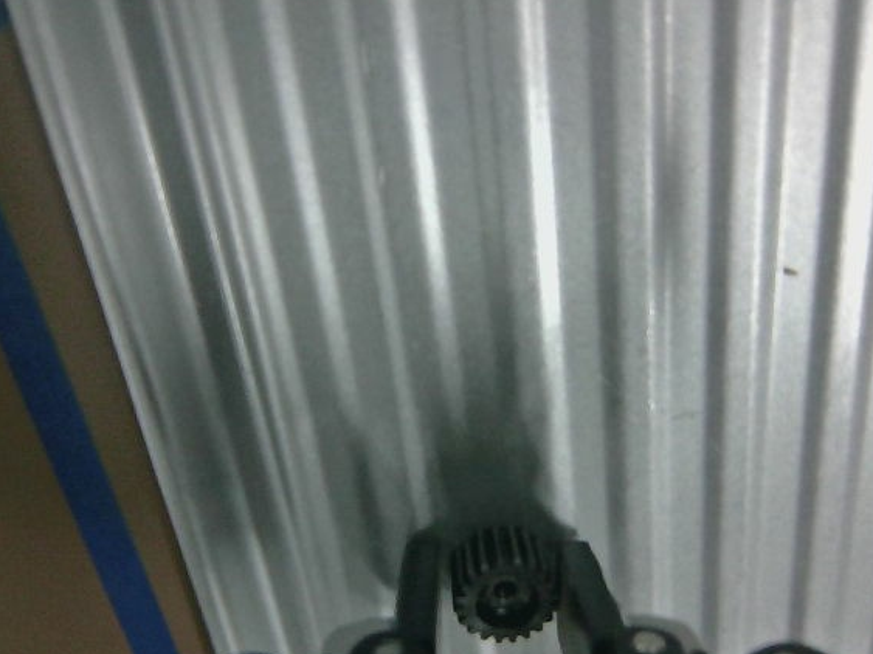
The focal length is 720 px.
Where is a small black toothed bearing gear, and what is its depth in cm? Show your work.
Position in the image: (503, 571)
Opposite edges: (504, 526), (504, 639)
Span in pixels = 639 − 526 = 113 px
Physical span ≈ 2.3 cm
Distance from the camera = focal length × physical span / span in pixels = 720 × 2.3 / 113 = 14.7 cm
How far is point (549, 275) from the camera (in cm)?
12.9
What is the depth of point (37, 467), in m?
0.140
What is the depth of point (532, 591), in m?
0.146
